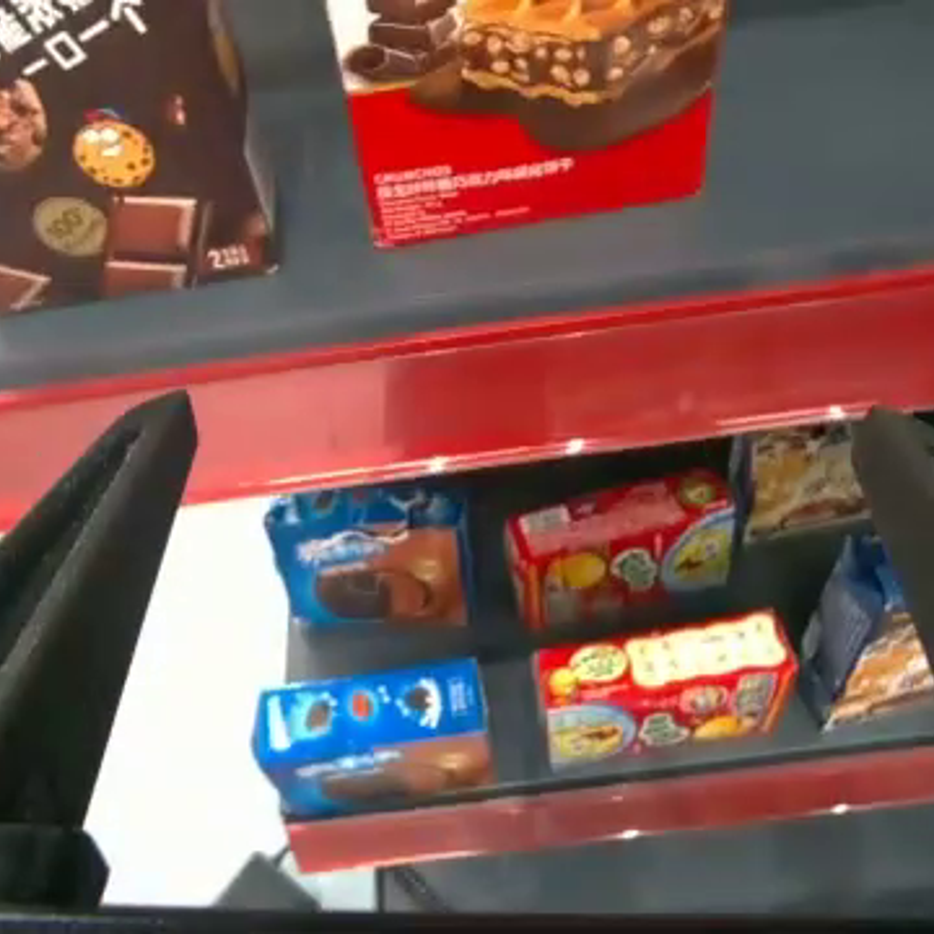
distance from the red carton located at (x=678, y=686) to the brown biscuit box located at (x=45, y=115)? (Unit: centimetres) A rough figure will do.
Approximately 41cm.
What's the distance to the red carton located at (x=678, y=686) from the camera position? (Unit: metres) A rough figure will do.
Approximately 0.48m.
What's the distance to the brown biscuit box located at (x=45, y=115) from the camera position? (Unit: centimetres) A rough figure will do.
Approximately 20cm.
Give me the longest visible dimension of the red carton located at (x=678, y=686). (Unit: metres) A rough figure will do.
Approximately 0.15m.
